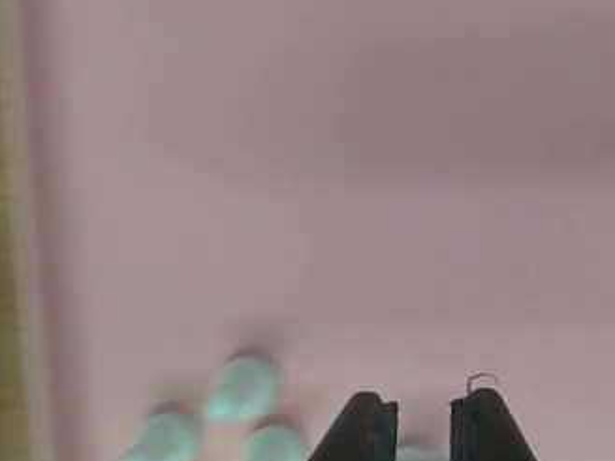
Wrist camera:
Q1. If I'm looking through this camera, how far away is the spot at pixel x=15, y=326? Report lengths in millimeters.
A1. Somewhere near 218 mm.

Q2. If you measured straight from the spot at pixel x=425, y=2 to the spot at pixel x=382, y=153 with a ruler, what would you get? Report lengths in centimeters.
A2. Roughly 4.3 cm in a straight line.

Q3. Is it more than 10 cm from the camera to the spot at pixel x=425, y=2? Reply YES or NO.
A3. YES

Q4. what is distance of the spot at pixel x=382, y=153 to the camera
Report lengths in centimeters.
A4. The depth is 19.6 cm.

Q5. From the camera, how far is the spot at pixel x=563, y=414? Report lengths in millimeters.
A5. 186 mm or so.

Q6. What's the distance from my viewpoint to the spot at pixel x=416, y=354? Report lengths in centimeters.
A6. 19.3 cm from the camera.

